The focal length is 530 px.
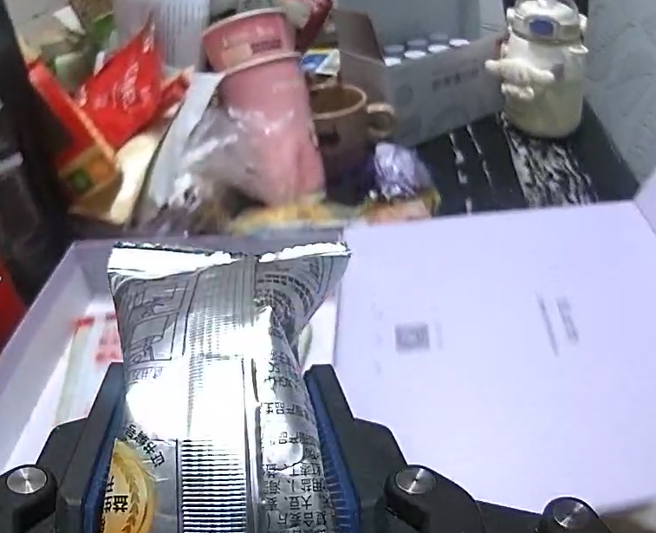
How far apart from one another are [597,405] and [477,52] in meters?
0.46

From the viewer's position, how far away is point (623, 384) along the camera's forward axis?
238 mm

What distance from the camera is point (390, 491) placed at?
0.262 feet

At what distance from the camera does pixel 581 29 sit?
1.645 feet

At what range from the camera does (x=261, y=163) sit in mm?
420

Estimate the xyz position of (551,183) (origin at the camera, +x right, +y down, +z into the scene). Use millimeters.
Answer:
(235, -81, 516)

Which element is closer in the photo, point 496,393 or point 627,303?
point 496,393

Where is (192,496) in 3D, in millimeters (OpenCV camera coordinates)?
(-22, 40, 84)

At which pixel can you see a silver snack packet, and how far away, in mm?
[224, 388], 102 mm

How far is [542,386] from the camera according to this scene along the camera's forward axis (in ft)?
0.82

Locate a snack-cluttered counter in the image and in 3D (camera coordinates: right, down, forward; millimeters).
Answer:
(519,163), at (212, -107, 549)

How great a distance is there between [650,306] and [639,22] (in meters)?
0.51

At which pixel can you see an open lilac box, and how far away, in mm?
(26, 380), 332 mm

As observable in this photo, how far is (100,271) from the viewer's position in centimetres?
41.6

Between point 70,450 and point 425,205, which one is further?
point 425,205

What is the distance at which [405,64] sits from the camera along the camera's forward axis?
532mm

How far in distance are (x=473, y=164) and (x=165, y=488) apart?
1.724 feet

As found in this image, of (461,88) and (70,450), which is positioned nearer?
(70,450)

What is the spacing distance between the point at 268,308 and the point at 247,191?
314mm

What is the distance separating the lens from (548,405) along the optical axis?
24.0 centimetres
